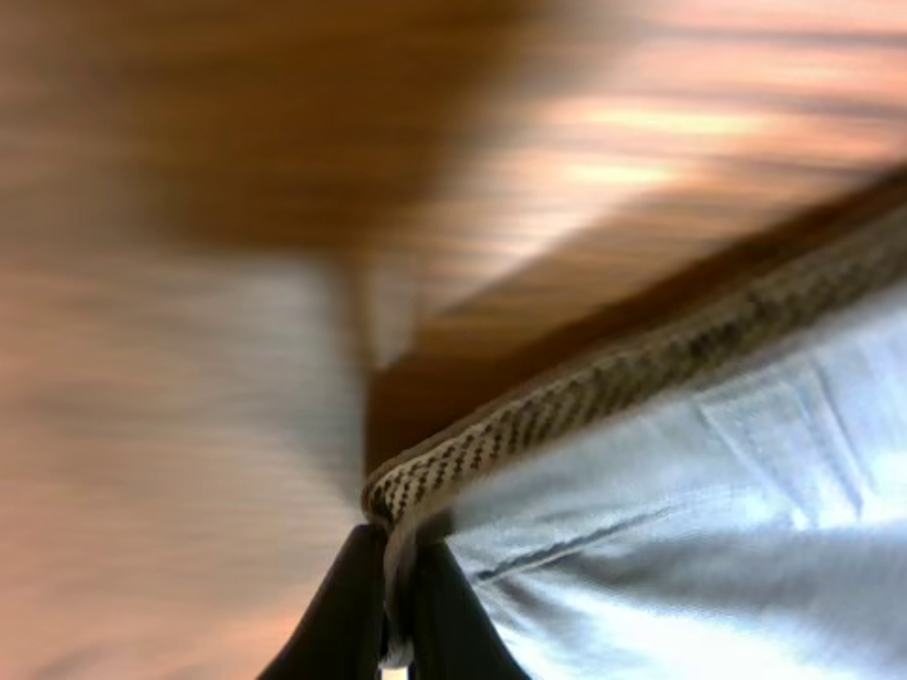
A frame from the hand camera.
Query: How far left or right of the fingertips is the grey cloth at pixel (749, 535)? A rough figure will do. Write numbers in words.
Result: right six centimetres
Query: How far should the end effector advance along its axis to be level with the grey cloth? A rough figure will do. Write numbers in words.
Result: one centimetre
